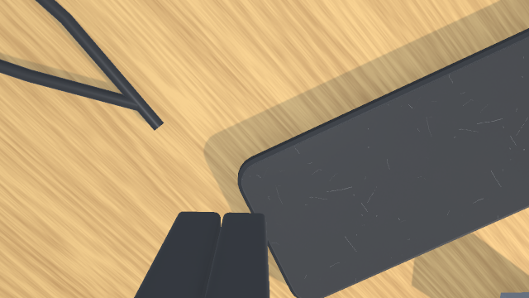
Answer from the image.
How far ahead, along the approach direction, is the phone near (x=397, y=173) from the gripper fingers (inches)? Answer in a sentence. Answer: The phone near (x=397, y=173) lies ahead of the gripper tips, along the gripper axis, by 1.7 inches.
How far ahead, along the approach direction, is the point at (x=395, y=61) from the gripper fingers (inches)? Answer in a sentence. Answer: The point at (x=395, y=61) lies ahead of the gripper tips, along the gripper axis, by 2.0 inches.
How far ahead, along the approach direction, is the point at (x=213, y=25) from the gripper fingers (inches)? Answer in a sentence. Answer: The point at (x=213, y=25) lies ahead of the gripper tips, along the gripper axis, by 1.8 inches.
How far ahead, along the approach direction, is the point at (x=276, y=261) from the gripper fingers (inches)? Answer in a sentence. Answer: The point at (x=276, y=261) lies ahead of the gripper tips, along the gripper axis, by 1.7 inches.
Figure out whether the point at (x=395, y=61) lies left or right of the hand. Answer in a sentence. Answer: The lateral correction needed for the point at (x=395, y=61) is to the right.
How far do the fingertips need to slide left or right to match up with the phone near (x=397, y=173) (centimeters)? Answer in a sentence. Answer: The left/right gap between the gripper fingers and the phone near (x=397, y=173) measures 6.9 centimeters right.
